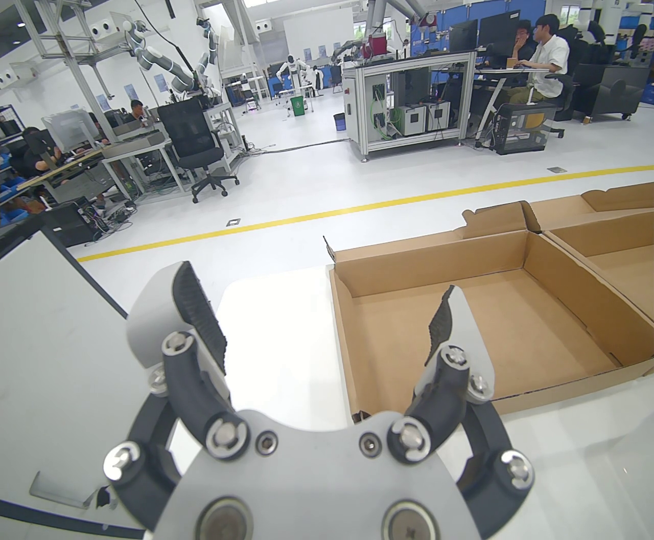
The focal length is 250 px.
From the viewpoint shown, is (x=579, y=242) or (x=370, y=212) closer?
(x=579, y=242)

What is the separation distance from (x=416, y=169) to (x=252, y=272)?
81.24 inches

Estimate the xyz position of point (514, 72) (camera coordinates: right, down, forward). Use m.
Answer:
(2.017, -2.077, 2.292)

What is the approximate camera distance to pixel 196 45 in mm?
3670

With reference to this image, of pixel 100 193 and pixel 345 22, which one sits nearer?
pixel 100 193

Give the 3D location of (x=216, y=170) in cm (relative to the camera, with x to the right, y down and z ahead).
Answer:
(-149.6, -152.3, 353.0)

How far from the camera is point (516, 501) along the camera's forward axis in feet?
0.177

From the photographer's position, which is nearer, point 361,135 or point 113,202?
point 361,135

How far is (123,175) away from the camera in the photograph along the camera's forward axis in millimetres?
3418

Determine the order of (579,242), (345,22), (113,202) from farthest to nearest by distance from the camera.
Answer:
(345,22) → (113,202) → (579,242)

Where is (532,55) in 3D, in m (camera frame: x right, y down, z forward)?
(2.331, -2.384, 2.363)

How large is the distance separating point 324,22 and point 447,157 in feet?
14.298

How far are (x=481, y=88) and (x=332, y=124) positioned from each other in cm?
251.2

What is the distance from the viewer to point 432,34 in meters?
2.963

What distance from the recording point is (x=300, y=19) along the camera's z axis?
182.76 inches

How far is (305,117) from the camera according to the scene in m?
5.267

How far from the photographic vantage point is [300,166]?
3274 millimetres

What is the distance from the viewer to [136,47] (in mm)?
2665

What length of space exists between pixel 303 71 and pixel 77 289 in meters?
6.915

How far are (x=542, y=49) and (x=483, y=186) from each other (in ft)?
5.953

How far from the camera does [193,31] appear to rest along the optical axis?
357.8cm

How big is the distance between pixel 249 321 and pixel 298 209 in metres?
2.049

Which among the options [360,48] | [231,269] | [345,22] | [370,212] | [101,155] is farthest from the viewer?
[345,22]
